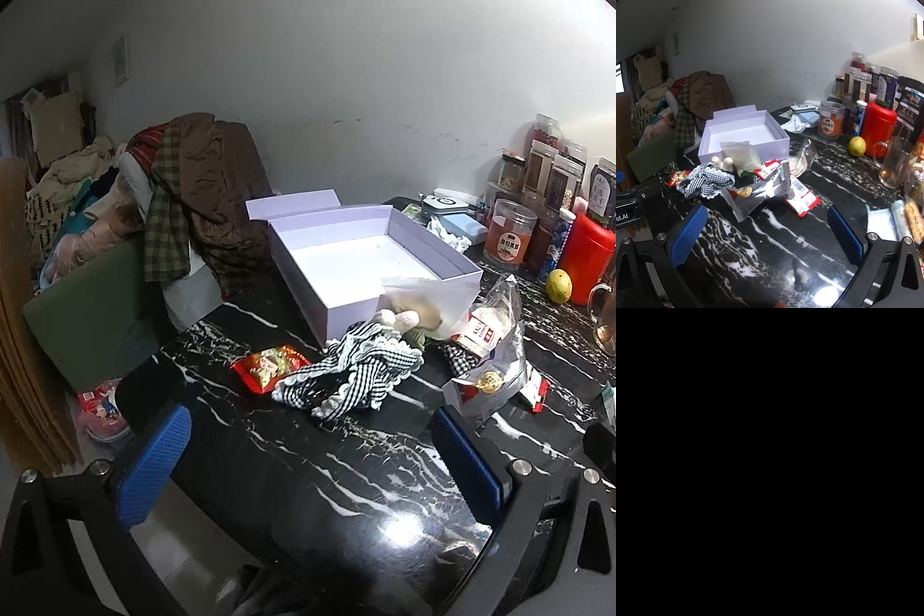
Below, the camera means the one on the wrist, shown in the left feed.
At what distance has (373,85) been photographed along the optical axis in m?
0.58

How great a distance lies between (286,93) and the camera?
731 mm

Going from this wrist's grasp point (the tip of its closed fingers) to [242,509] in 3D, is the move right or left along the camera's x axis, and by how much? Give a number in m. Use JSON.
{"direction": "left", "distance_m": 0.049}

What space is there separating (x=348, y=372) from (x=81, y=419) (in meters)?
0.90

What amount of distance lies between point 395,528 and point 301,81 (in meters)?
1.00

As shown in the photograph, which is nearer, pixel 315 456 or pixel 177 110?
pixel 315 456

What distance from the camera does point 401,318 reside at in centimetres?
25.6

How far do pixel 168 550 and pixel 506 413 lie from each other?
3.182ft

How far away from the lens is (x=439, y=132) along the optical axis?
22.12 inches

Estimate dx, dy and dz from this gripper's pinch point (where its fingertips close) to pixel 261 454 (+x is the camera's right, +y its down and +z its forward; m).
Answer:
(-0.038, 0.079, 0.085)

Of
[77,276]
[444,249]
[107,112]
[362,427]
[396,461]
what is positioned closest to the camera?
[396,461]

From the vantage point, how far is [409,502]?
0.18 metres

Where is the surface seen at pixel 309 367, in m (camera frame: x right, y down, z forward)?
(0.001, 0.049, 0.233)

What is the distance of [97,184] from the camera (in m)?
1.24

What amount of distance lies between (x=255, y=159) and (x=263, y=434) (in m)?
0.90

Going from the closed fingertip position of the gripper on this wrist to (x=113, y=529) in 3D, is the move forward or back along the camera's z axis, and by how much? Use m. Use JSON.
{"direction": "back", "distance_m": 0.090}

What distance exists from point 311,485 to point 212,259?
760 millimetres

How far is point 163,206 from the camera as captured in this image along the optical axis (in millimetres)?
666

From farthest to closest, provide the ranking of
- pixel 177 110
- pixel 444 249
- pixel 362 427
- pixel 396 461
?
pixel 177 110 > pixel 444 249 > pixel 362 427 > pixel 396 461

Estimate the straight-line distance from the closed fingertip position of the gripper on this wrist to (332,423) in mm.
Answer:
125

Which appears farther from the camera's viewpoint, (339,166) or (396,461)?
(339,166)

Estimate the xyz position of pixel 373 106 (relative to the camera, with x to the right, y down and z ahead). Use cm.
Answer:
(17.2, -53.4, 62.2)

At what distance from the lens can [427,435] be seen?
0.22 metres

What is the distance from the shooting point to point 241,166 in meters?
0.84

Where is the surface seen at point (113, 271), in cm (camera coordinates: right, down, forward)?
(-64.5, -13.1, 80.8)

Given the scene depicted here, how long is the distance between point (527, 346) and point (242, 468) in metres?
0.36
